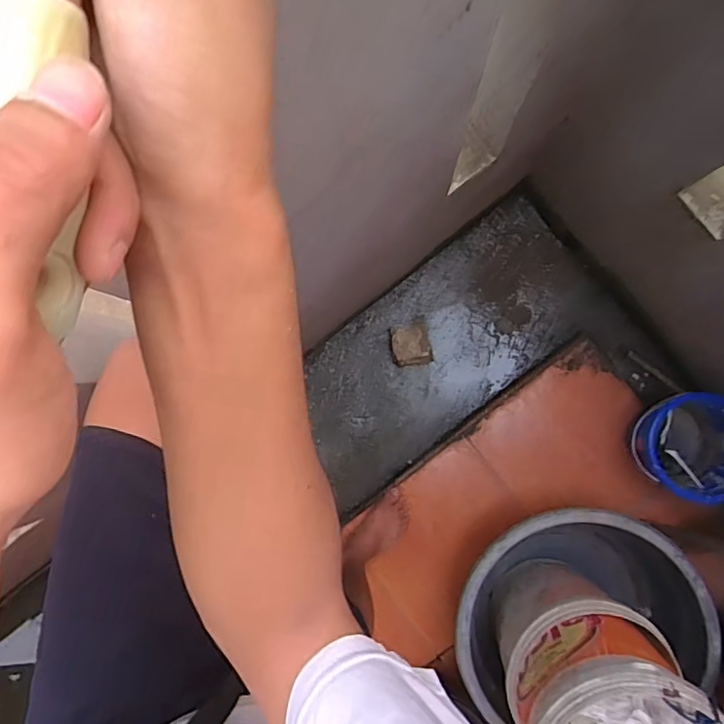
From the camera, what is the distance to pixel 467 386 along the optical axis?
4.820ft

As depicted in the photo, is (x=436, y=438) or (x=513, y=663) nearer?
(x=513, y=663)

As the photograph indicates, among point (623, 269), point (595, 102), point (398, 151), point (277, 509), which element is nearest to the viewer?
point (277, 509)

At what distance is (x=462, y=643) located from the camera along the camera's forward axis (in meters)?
1.197

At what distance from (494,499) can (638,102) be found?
37.57 inches

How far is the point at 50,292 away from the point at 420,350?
1.300m

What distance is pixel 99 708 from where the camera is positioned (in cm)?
48.7

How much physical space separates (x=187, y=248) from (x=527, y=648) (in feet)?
3.618

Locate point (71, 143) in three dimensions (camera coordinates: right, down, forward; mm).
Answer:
(-59, -44, 111)

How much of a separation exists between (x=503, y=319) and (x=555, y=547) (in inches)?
23.96

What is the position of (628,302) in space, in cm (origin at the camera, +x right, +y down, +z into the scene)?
(68.4, -15.1, 141.0)

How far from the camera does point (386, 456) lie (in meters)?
1.462

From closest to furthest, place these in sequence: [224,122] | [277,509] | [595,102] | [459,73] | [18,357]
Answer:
[18,357], [224,122], [277,509], [459,73], [595,102]

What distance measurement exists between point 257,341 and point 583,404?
54.58 inches

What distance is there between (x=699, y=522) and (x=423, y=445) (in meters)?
0.644

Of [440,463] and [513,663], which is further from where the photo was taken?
[440,463]

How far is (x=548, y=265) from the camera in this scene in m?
1.491

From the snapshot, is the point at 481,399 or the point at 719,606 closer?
the point at 719,606

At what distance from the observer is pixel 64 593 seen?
1.654ft

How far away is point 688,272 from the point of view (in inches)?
49.67

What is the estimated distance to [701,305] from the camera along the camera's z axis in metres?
1.270

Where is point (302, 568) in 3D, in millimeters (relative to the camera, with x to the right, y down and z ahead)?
(-29, 101, 268)

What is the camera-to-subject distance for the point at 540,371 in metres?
1.482
